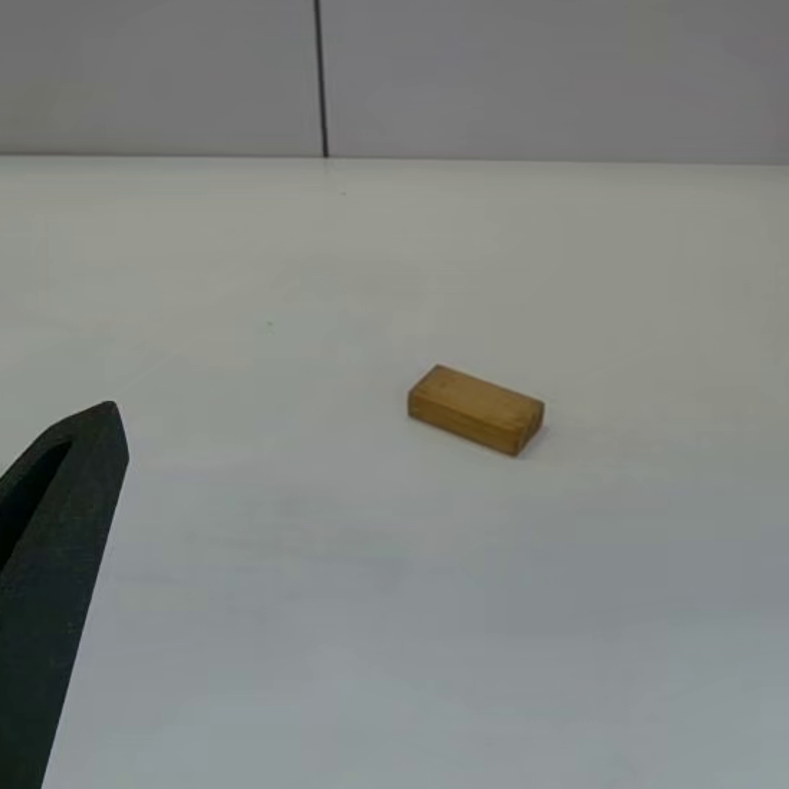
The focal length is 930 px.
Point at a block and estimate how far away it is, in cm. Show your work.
Position in the image: (466, 405)
Edges: (412, 387), (537, 431)
Apparent span = sqrt((537 - 412)**2 + (431 - 387)**2) = 133 px
Physical span ~ 6.4 cm
Depth = focal length * physical span / apparent span = 930 * 6.4 / 133 = 44.8 cm
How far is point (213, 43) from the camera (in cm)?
63.0
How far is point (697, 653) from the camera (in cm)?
33.7
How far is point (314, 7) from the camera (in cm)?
61.4
